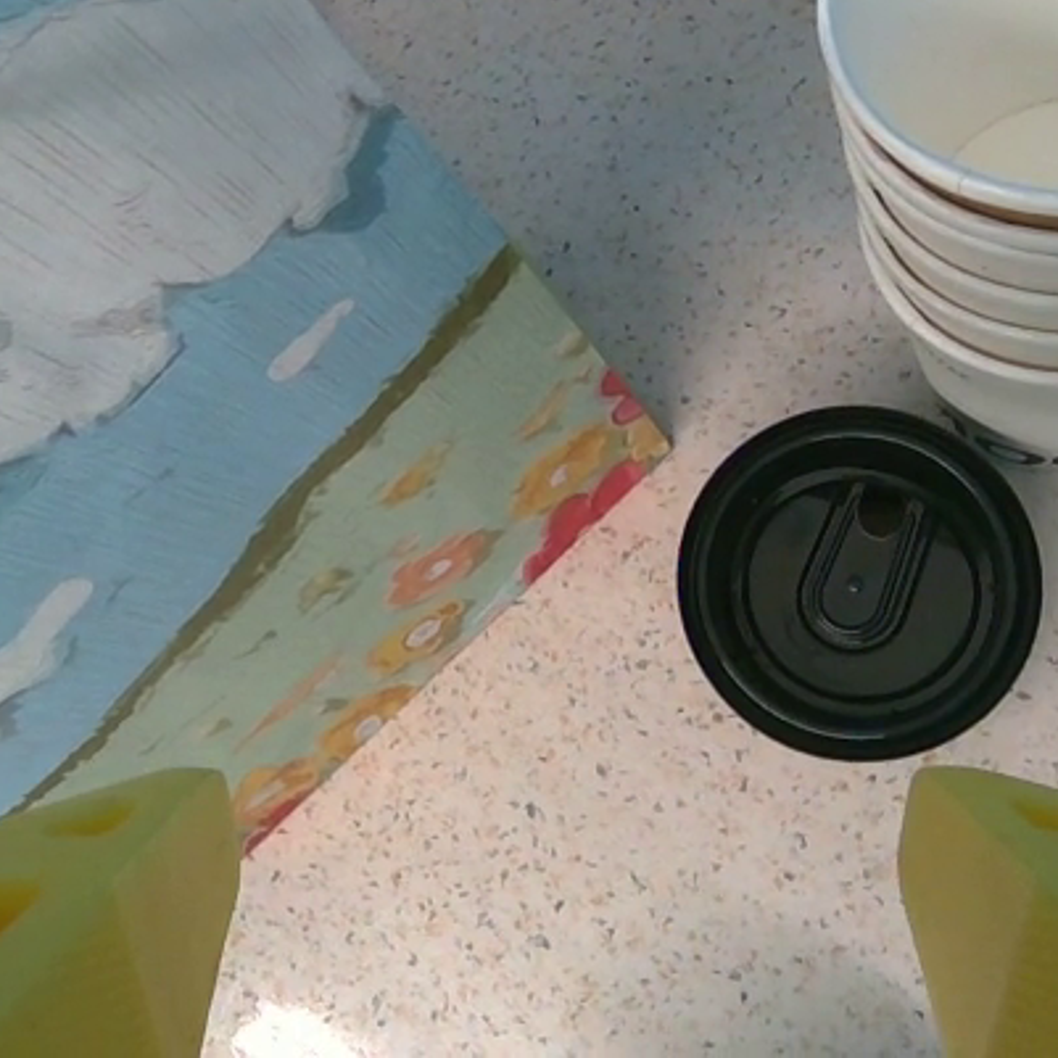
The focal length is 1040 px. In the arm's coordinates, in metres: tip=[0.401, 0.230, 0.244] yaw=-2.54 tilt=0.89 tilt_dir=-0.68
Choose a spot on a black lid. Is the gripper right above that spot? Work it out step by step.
Black lid: at (858, 584)
Spot straight below the gripper: (836, 835)
Error right in the picture ≈ 0.016 m
Error up in the picture ≈ 0.063 m
Picture right, in the arm's axes = (cos(yaw), sin(yaw)) = (cos(-2.54), sin(-2.54)) = (-0.824, -0.566)
Picture up, in the arm's axes = (-sin(yaw), cos(yaw)) = (0.566, -0.824)
Move = error right · picture right + error up · picture up = 0.016 · (-0.824, -0.566) + 0.063 · (0.566, -0.824) = (0.022, -0.061) m
Target = tip + move = (0.401, 0.230) + (0.022, -0.061) = (0.423, 0.169) m
Length of the move = √(0.022² + (-0.061)²) = 0.065 m
Lined up (within 0.02 m)? 0.065 ≥ 0.02, so no
